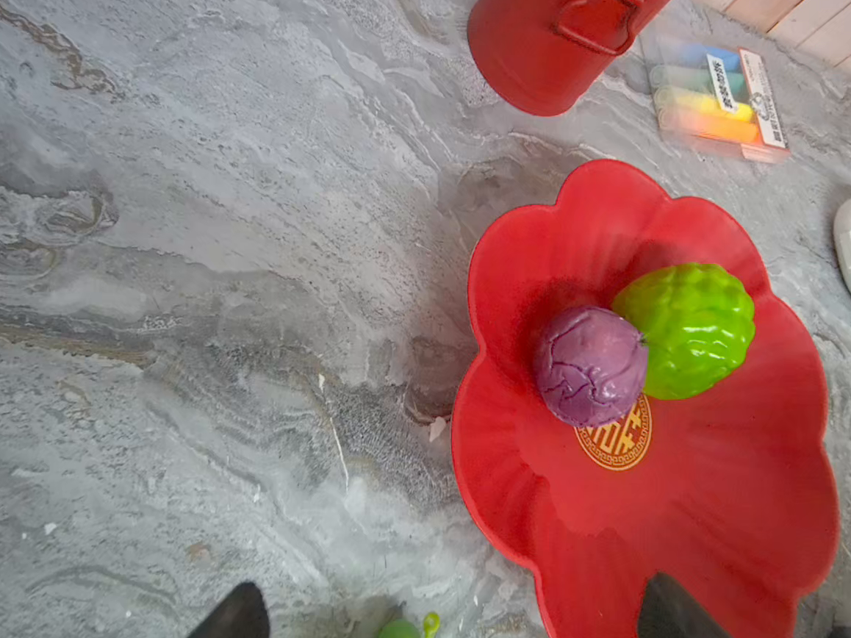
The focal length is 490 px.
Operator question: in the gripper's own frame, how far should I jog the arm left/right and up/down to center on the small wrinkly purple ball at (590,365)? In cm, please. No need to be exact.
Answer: right by 7 centimeters, down by 4 centimeters
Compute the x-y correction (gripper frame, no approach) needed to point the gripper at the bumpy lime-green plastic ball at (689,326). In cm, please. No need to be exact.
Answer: right by 12 centimeters, down by 3 centimeters
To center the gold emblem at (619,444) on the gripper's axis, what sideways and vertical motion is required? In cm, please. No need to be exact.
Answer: right by 10 centimeters, down by 10 centimeters
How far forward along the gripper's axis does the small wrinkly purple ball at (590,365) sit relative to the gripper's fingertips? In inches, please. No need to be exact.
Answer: 6 inches
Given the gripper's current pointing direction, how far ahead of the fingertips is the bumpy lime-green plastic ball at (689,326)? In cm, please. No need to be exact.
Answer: 16 centimeters
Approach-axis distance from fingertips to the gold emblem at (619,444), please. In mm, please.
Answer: 170 millimeters
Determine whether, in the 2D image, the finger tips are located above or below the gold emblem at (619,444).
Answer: below
